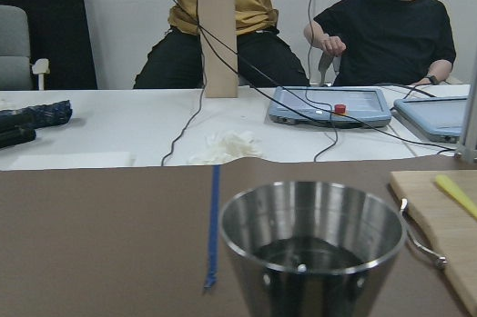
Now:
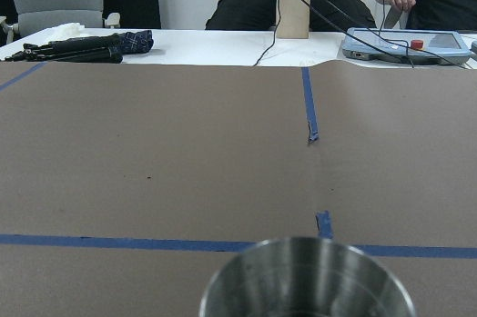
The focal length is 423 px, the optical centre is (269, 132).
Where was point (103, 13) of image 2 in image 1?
[30, 58]
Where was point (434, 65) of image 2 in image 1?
[357, 130]
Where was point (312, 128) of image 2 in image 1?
[211, 266]
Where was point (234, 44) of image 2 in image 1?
[160, 107]
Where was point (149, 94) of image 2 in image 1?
[41, 219]
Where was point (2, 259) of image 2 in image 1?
out of view
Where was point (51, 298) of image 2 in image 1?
out of view
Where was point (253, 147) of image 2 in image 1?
[143, 302]
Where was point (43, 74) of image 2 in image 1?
out of view
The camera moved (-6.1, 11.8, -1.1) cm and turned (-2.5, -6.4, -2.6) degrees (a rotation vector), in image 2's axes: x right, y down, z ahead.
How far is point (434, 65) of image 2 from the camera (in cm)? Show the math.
Same point in image 1: (357, 130)
Lens distortion: small
Without the rotation = (357, 130) rotated by (2.5, 6.4, 2.6) degrees = (408, 116)
Parallax in y = 116 − 65 = 51 px
Pixels from centre = 116 − 132 = -16 px
Depth = (focal length × move down − pixels from centre × move ahead) ÷ parallax = (423 × 11.8 − (-16) × (-1.1)) ÷ 51 = (4991.4 − 17.6) ÷ 51 = 4973.8 ÷ 51 = 97.5 cm
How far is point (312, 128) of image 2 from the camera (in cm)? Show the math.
Same point in image 1: (211, 266)
Lens distortion: small
Without the rotation = (211, 266) rotated by (2.5, 6.4, 2.6) degrees = (254, 243)
Parallax in y = 243 − 128 = 115 px
Pixels from centre = 243 − 132 = 111 px
Depth = (focal length × move down − pixels from centre × move ahead) ÷ parallax = (423 × 11.8 − 111 × (-1.1)) ÷ 115 = (4991.4 − (-122.1)) ÷ 115 = 5113.5 ÷ 115 = 44.5 cm
